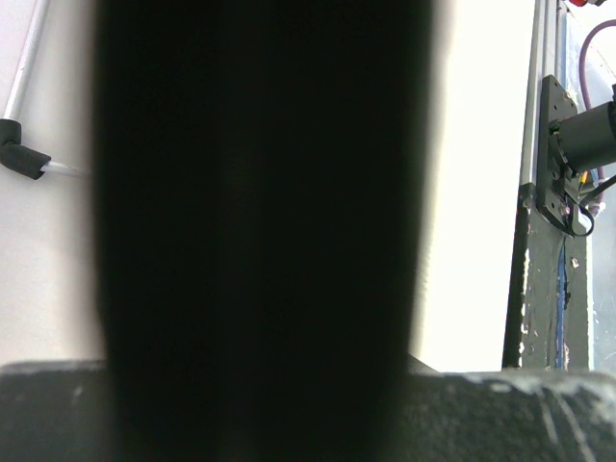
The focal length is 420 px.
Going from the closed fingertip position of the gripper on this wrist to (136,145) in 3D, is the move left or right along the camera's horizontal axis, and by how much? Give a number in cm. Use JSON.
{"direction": "left", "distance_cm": 8.3}

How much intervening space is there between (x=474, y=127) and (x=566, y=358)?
0.742ft

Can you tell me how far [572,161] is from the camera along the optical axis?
0.43 m

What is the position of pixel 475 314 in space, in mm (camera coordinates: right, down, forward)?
(128, 63, 312)

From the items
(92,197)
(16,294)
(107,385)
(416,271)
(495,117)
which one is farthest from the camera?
(495,117)

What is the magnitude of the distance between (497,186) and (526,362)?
0.15 meters

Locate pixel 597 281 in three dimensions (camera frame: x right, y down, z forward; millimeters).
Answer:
(319, 56, 444)

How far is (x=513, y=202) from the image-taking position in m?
0.38

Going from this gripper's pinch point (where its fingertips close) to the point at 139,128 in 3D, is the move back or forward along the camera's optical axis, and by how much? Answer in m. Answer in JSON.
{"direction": "forward", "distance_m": 0.047}

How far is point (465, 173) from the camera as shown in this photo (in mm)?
345

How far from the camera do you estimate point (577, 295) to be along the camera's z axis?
40.5 centimetres

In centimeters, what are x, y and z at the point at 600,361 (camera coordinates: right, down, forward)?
(29.7, 13.3, 40.9)

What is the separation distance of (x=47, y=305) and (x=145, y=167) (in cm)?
7.1

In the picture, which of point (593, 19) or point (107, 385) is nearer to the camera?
point (107, 385)

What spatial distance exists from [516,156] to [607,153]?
3.71 inches

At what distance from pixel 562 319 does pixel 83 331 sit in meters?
0.39

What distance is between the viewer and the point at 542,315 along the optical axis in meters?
0.36

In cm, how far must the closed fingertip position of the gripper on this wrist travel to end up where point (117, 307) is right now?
9.1

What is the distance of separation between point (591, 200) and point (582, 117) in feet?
0.32

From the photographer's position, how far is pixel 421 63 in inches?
13.58

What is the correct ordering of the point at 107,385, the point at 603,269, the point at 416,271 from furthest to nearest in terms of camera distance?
the point at 603,269
the point at 416,271
the point at 107,385

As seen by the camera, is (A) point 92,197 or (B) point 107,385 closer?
(B) point 107,385

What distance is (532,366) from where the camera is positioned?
336 millimetres

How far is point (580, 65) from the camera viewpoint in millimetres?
563

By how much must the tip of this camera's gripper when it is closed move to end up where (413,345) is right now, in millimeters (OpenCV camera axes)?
(65, 55, 118)

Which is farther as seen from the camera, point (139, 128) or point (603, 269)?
point (603, 269)

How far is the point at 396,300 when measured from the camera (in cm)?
27.2
